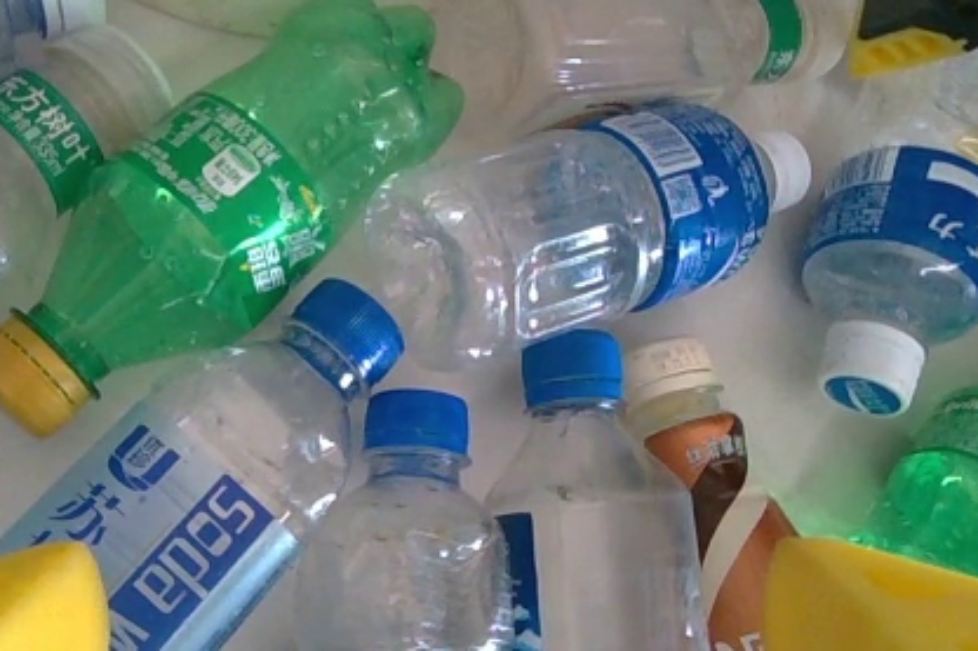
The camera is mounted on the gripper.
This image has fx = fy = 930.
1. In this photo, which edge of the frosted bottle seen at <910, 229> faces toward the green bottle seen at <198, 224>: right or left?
Left.
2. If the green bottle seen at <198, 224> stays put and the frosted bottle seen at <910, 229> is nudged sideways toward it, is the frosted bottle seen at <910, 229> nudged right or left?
Left.
